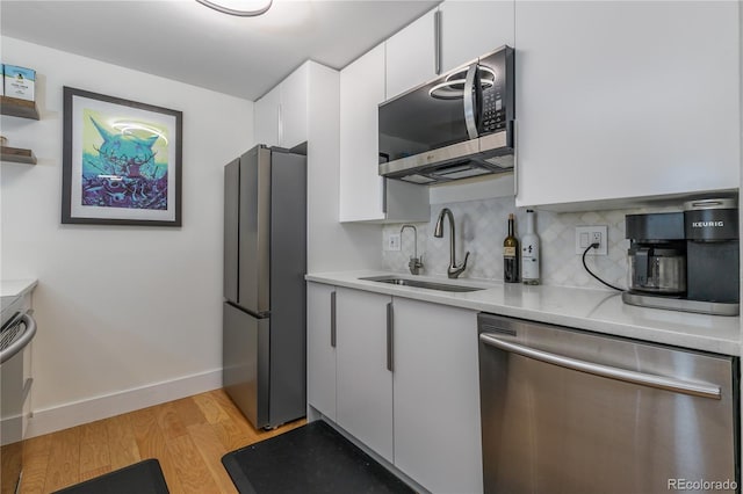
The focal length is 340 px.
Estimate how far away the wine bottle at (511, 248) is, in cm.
163.6
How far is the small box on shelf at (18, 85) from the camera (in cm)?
186.7
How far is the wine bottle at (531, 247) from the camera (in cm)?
156.0
